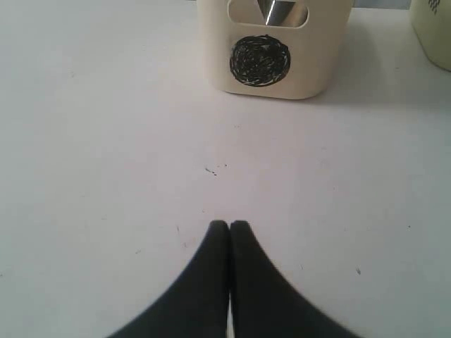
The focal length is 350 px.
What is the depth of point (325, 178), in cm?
32.8
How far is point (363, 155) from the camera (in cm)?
35.3
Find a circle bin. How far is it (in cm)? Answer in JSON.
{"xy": [271, 48], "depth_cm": 36.7}
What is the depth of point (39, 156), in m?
0.345
